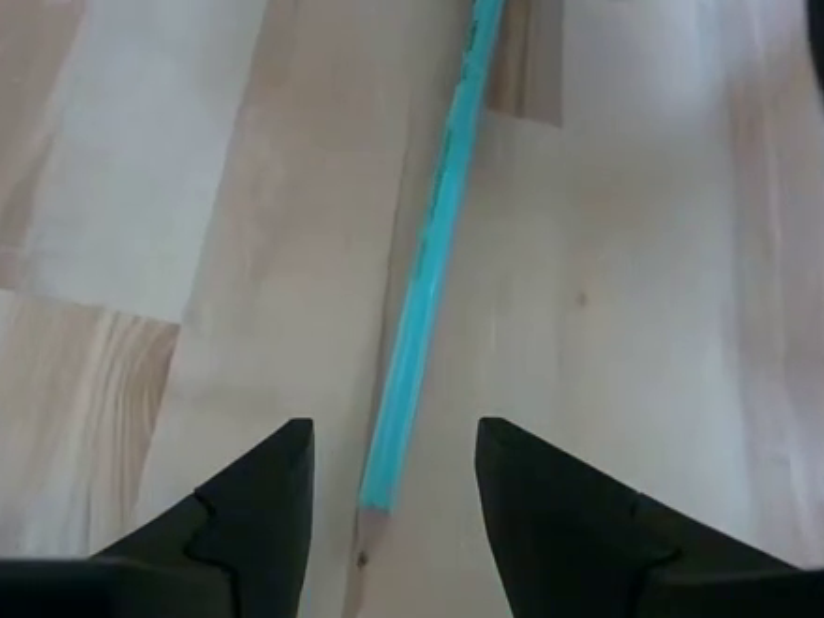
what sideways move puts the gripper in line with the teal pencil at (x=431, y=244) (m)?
0.011 meters to the right
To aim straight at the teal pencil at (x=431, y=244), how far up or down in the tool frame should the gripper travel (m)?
0.026 meters up
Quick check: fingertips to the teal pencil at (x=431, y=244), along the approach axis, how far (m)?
0.056 meters
